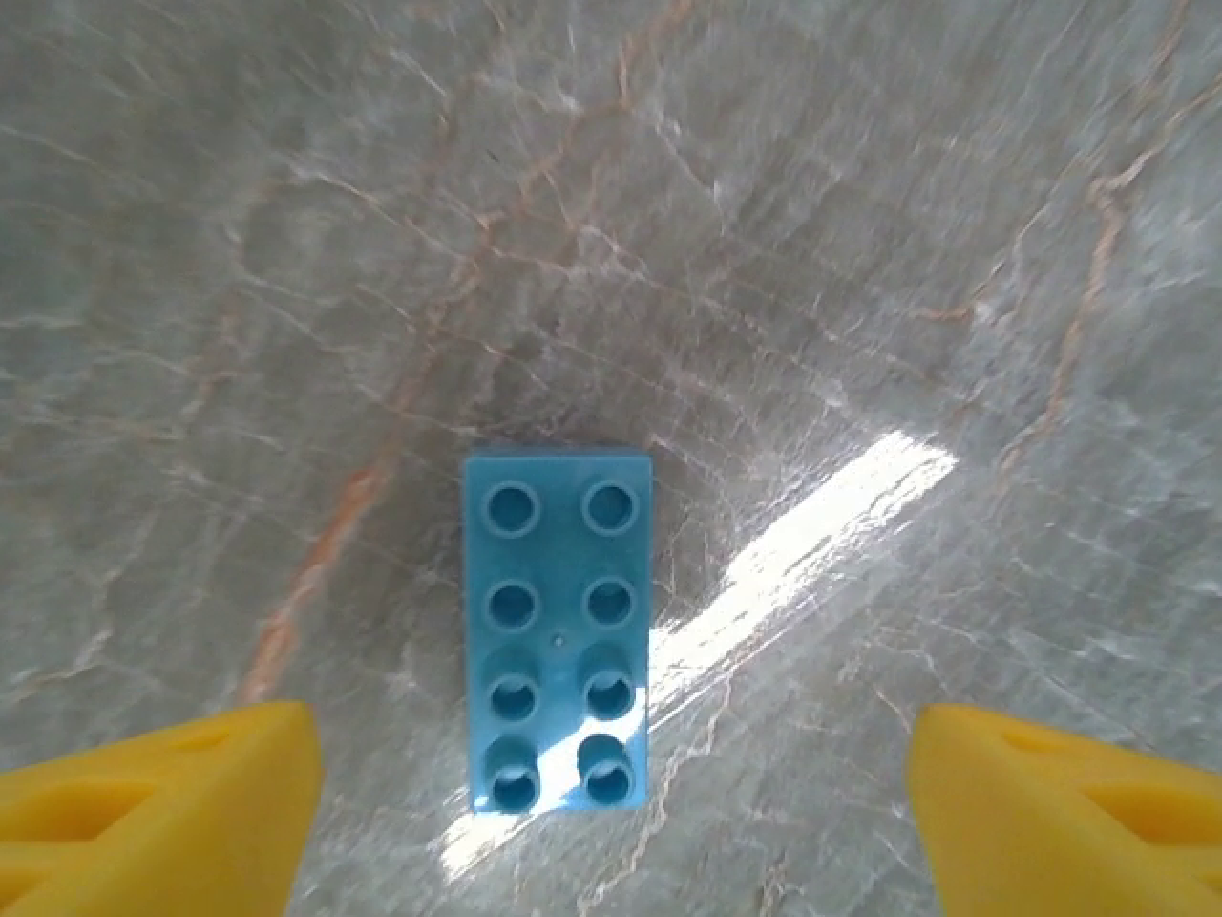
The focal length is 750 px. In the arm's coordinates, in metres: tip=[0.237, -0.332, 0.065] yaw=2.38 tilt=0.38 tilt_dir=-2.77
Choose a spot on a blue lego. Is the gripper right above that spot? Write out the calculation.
Blue lego: pixel (556, 631)
Where the gripper would land: (579, 642)
Offset right in the picture ≈ -0.004 m
Offset up in the picture ≈ 0.002 m
Picture right, in the arm's axes = (cos(yaw), sin(yaw)) = (cos(2.38), sin(2.38)) = (-0.724, 0.690)
Picture up, in the arm's axes = (-sin(yaw), cos(yaw)) = (-0.690, -0.724)
Move = offset right × picture right + offset up × picture up = -0.004 × (-0.724, 0.690) + 0.002 × (-0.690, -0.724) = (0.002, -0.004) m
New position = tip + move = (0.237, -0.332) + (0.002, -0.004) = (0.239, -0.336) m
Length of the move = √(0.002² + (-0.004)²) = 0.004 m
Lined up (within 0.02 m)? 0.004 < 0.02, so yes
